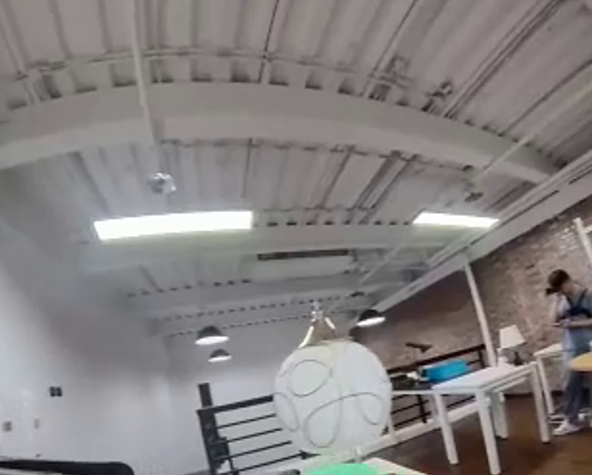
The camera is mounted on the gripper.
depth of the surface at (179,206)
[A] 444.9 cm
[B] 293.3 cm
B
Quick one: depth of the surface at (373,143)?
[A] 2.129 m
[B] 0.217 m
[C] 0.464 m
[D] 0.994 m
A
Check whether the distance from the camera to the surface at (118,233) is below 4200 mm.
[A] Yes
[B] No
A
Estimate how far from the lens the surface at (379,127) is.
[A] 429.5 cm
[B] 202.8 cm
B
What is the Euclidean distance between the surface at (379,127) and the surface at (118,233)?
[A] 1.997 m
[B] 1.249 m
A
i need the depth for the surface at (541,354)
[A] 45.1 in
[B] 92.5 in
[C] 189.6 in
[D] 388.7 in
B
